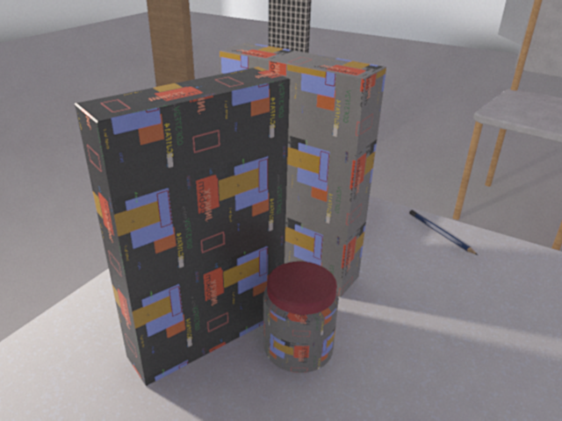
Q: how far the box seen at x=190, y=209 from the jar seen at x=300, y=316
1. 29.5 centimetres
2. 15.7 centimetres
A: 2
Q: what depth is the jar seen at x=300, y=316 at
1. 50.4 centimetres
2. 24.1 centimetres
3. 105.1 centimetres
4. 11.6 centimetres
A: 1
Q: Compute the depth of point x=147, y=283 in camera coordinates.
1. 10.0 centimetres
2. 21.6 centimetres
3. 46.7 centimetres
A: 3
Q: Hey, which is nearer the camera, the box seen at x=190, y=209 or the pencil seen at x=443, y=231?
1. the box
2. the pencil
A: 1
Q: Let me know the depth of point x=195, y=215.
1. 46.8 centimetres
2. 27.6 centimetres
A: 1
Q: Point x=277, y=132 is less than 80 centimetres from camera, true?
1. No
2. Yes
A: 2
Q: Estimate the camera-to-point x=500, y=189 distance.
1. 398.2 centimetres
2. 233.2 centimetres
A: 2
